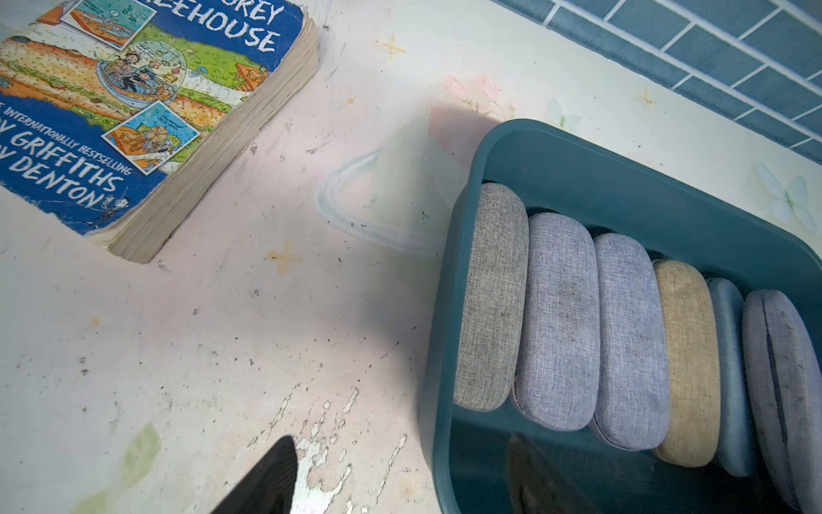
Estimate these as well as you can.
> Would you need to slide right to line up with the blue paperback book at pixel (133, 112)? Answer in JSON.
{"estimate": false}
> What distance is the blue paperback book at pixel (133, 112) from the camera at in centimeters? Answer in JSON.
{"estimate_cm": 17.5}
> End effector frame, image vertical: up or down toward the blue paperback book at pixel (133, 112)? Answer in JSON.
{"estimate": "up"}
